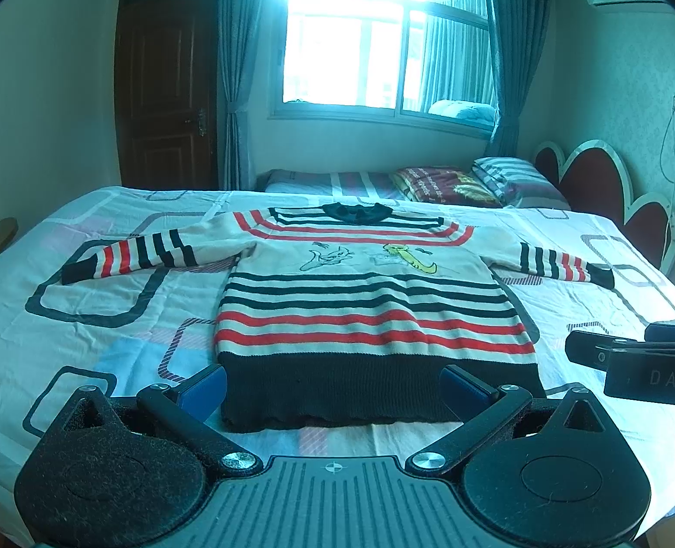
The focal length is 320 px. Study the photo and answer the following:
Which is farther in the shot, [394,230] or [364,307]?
[394,230]

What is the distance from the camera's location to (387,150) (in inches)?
83.79

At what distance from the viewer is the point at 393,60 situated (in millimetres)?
1901

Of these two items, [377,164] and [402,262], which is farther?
[377,164]

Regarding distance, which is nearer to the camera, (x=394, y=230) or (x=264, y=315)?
(x=264, y=315)

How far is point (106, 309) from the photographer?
397 millimetres

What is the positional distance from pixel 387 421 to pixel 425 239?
1.463 ft

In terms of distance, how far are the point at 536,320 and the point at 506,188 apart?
1504mm

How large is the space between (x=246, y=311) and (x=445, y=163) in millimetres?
2173

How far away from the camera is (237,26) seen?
1.475 metres

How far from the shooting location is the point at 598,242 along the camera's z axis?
29.01 inches

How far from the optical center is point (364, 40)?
71.41 inches

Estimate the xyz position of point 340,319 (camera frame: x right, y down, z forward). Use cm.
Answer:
(0.4, 6.0, 42.4)

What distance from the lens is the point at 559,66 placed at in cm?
158.3

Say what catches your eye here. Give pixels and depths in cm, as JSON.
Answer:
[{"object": "small cream sweater", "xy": [360, 293], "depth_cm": 47.2}, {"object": "bed sheet", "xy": [118, 337], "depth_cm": 35.1}, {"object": "red headboard", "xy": [595, 181], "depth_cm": 146.6}, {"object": "red blanket", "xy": [447, 185], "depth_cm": 167.2}]

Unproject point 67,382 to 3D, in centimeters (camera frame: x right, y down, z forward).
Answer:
(-33.0, 12.6, 27.3)

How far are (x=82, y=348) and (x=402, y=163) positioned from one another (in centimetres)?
220.9

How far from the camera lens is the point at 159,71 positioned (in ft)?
5.396
